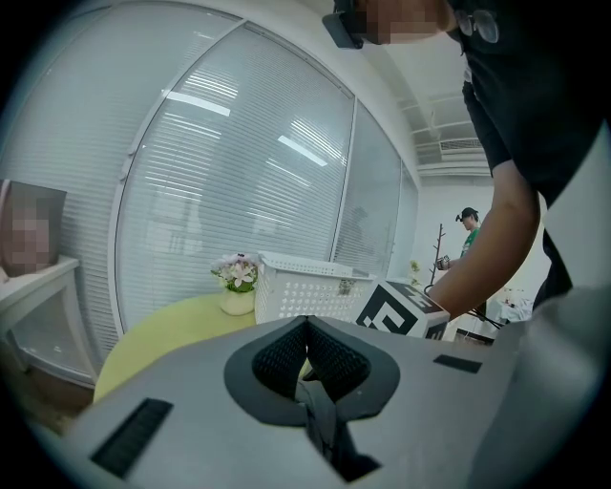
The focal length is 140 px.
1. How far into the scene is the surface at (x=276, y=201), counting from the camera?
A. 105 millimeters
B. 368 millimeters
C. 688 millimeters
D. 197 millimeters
C
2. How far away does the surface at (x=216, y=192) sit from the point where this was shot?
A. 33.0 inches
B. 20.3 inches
B
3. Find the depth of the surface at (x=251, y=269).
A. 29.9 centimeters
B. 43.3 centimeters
B
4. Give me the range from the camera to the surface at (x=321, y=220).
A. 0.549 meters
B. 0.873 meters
B
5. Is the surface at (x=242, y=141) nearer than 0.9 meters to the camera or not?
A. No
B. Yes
B
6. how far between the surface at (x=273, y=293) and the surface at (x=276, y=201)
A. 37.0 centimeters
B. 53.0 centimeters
B
